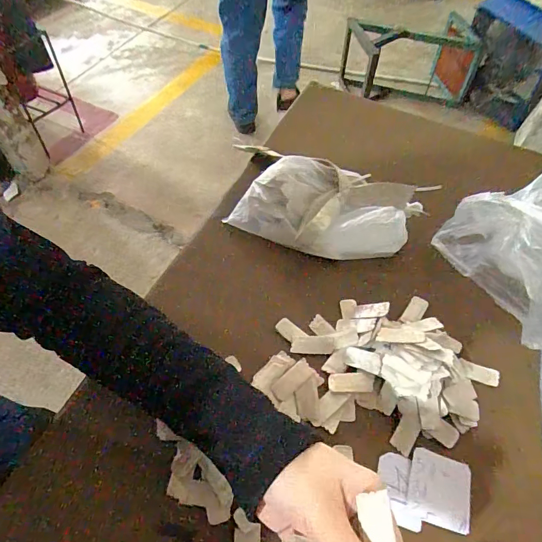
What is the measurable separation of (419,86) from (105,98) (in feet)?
4.685

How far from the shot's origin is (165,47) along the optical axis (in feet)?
6.144

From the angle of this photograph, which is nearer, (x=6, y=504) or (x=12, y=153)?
(x=6, y=504)

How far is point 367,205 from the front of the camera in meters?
0.453

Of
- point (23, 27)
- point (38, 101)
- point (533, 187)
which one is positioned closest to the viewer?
point (533, 187)

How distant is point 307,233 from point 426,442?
23.2cm

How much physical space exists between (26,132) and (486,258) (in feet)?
4.725

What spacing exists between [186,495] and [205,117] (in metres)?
1.718

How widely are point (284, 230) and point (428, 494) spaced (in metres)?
0.283

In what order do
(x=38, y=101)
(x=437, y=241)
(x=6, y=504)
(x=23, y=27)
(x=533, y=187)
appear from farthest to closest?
(x=38, y=101)
(x=23, y=27)
(x=437, y=241)
(x=533, y=187)
(x=6, y=504)

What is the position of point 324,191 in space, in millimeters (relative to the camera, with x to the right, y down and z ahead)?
(63, -94, 469)

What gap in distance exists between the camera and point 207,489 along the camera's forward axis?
32.2 cm

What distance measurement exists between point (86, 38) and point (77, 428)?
211.9 centimetres

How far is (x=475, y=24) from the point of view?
1369 mm

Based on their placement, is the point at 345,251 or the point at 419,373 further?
the point at 345,251

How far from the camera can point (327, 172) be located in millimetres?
471

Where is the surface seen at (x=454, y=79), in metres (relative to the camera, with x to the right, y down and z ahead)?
(0.765, -0.795, 1.653)

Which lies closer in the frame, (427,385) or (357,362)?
(427,385)

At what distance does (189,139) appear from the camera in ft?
5.591

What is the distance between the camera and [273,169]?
469 millimetres

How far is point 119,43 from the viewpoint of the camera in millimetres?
1874

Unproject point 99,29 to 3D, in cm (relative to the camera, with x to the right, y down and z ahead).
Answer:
(-81.9, -115.6, 189.8)

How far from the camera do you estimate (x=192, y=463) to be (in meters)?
0.332
